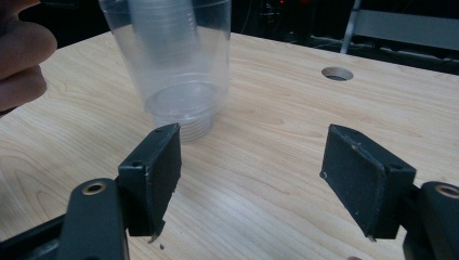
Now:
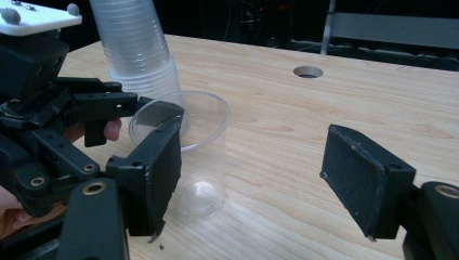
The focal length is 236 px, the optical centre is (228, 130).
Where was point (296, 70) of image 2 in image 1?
[324, 71]
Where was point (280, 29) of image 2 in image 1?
[300, 24]
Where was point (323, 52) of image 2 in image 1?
[343, 50]
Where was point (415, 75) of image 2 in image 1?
[455, 84]
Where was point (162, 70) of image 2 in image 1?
[194, 66]
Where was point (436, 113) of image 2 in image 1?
out of view
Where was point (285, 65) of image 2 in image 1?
[312, 65]
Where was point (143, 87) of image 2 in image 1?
[171, 82]
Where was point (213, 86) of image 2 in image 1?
[238, 82]
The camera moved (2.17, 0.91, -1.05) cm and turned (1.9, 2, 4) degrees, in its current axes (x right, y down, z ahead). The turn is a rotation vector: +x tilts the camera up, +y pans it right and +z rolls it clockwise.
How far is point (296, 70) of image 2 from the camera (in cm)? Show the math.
Same point in image 1: (324, 71)
Lens distortion: small
With the camera's turn undone = (324, 71) rotated by (-1.9, -2, -4) degrees = (310, 74)
Parallax in x = 310 - 296 = 14 px
Pixels from centre = 310 - 228 = 82 px
Depth = (focal length * move right - pixels from centre * move ahead) / parallax = (236 * 2.17 - 82 * (-1.05)) / 14 = (512.12 - (-86.1)) / 14 = 598.22 / 14 = 42.7 cm
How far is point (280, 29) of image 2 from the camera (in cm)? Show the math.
Same point in image 1: (300, 24)
Lens distortion: small
With the camera's turn undone = (300, 24) rotated by (-1.9, -2, -4) degrees = (283, 30)
Parallax in x = 283 - 280 = 3 px, too small to triangulate
Depth: about 181.6 cm
